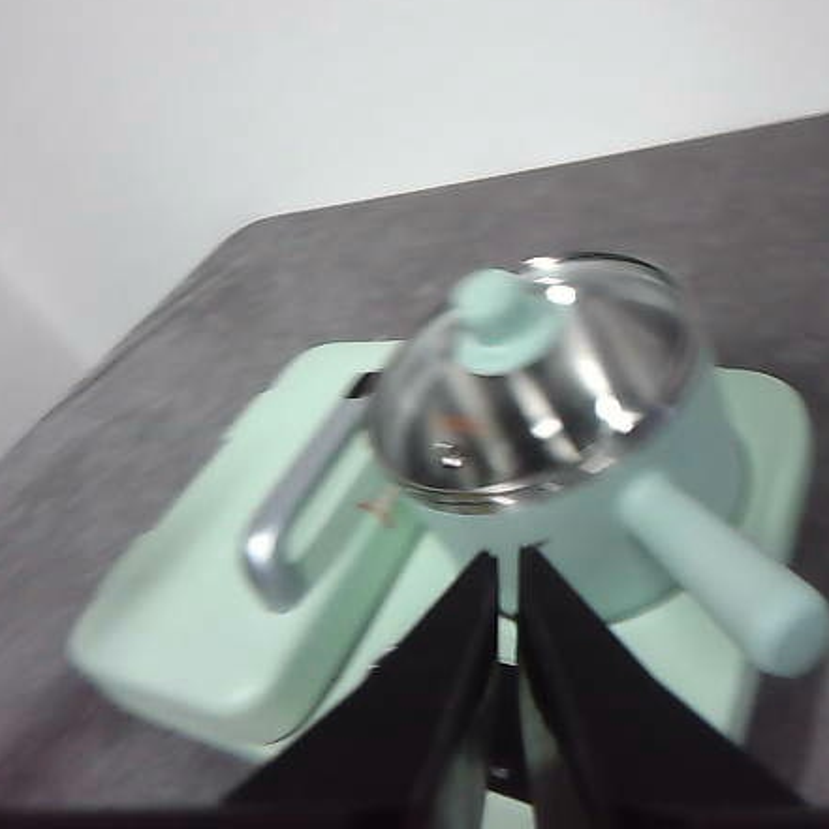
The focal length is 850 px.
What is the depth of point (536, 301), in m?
0.366
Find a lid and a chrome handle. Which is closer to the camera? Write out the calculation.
Lid: pixel (553, 363), depth ≈ 35.3 cm
Chrome handle: pixel (277, 579), depth ≈ 39.5 cm
Compare the depths: 35.3 < 39.5
Answer: lid
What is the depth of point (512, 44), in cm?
80.2
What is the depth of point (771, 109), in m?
0.745
